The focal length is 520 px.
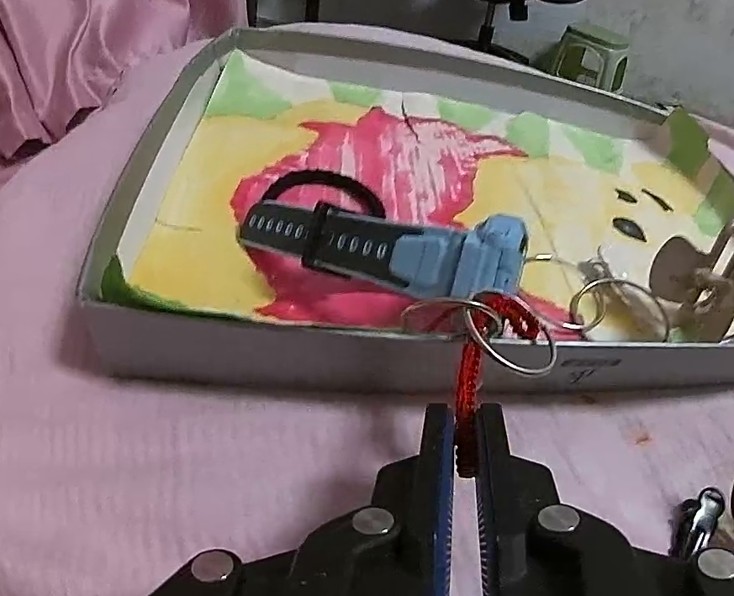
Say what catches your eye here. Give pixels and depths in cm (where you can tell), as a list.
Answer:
- blue rubbery watch (403, 249): 16.2 cm
- shallow cardboard tray (319, 354): 15.0 cm
- thin metal ring (504, 337)
- red beaded cord (470, 375)
- black hair tie (319, 194)

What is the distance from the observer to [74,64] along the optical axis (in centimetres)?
52.8

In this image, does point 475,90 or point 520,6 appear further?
point 520,6

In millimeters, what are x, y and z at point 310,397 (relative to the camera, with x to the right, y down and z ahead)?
(-19, 32, 163)

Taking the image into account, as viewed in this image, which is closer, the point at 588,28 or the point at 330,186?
the point at 330,186

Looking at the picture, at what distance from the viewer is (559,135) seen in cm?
33.7

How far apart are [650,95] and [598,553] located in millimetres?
2475

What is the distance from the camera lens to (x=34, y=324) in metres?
0.166

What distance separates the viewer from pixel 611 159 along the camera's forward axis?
33.4 centimetres

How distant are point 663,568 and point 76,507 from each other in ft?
0.464

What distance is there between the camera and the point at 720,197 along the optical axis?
29.8 centimetres

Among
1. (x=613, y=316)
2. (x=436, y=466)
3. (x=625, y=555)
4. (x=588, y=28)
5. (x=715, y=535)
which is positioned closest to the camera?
(x=625, y=555)

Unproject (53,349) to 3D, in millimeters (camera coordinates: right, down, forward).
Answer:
(-113, 18, 159)

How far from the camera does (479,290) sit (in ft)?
0.491

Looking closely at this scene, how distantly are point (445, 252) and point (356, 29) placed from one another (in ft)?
1.386

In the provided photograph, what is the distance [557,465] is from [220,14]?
2.883 feet

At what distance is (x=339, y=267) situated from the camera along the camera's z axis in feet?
0.575

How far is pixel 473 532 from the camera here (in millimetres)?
134
